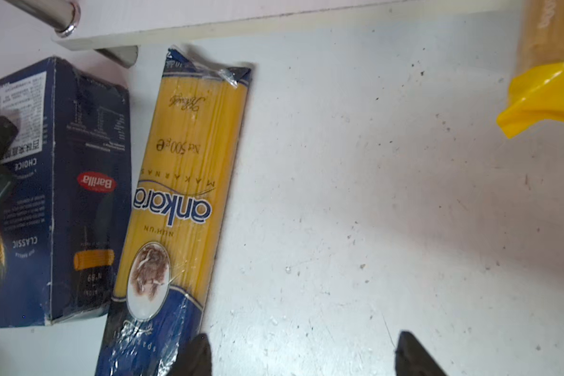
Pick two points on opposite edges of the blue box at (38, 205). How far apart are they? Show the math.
Actual size ≈ 19.7 cm
Endpoints: (26, 326), (53, 57)
Size in the image = √((53 - 26)² + (326 - 57)²) = 270 px
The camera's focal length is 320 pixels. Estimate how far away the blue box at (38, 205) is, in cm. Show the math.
Distance from the camera = focal length · actual size / size in the image = 320 · 19.7 / 270 = 23.3 cm
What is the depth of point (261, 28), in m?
0.22
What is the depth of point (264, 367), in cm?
22.9
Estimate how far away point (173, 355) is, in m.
0.23
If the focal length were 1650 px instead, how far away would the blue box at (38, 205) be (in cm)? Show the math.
Distance from the camera = focal length · actual size / size in the image = 1650 · 19.7 / 270 = 120.4 cm
